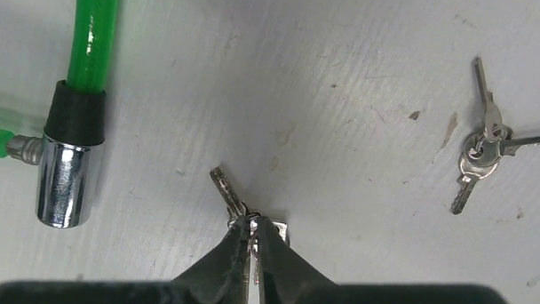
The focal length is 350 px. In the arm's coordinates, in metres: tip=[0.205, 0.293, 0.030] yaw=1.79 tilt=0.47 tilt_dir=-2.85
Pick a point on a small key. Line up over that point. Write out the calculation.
Small key: at (472, 173)
Spot straight below the gripper: (254, 211)
Gap right in the picture ≈ 0.093 m
Gap up in the picture ≈ 0.021 m
Picture right, in the arm's axes = (cos(yaw), sin(yaw)) = (cos(1.79), sin(1.79)) = (-0.217, 0.976)
Picture up, in the arm's axes = (-sin(yaw), cos(yaw)) = (-0.976, -0.217)
Move = gap right · picture right + gap up · picture up = 0.093 · (-0.217, 0.976) + 0.021 · (-0.976, -0.217) = (-0.041, 0.086) m
Target = tip + move = (0.205, 0.293) + (-0.041, 0.086) = (0.164, 0.379) m
Distance to move = √((-0.041)² + 0.086²) = 0.095 m
Already lined up (within 0.02 m)? 0.095 ≥ 0.02, so no
